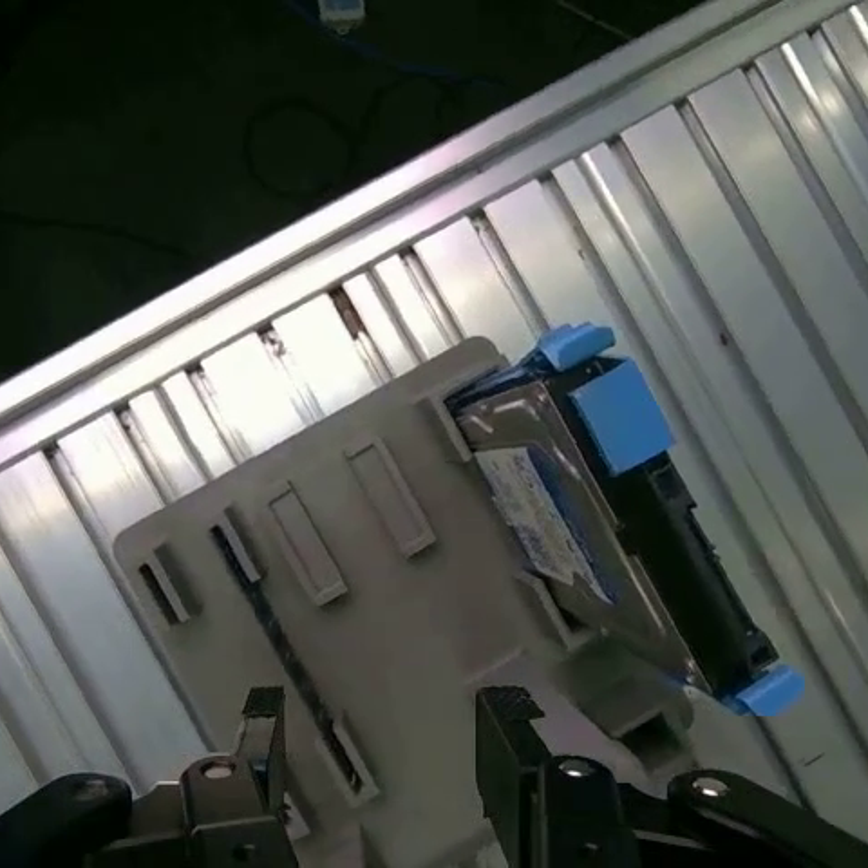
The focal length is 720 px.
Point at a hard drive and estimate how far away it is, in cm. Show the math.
Location: (565, 429)
Opposite edges: (525, 358), (697, 688)
Span in pixels = √((697 - 525)² + (688 - 358)²) = 372 px
Physical span ≈ 10.8 cm
Depth = focal length × physical span / span in pixels = 720 × 10.8 / 372 = 20.9 cm
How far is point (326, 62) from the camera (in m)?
1.203
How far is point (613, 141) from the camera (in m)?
0.363
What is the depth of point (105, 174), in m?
1.191
